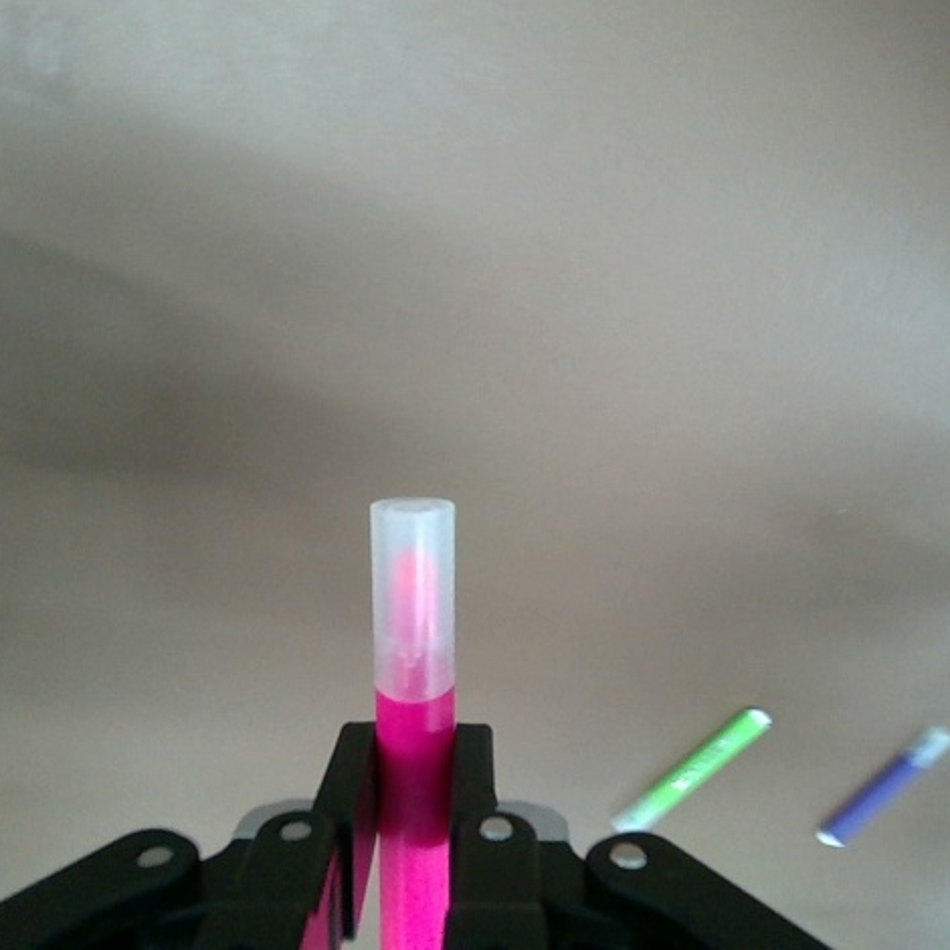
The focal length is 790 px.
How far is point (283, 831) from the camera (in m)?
0.116
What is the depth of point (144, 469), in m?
0.352
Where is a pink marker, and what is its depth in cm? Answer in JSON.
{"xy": [409, 526], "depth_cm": 13.9}
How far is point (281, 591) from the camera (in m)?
0.400
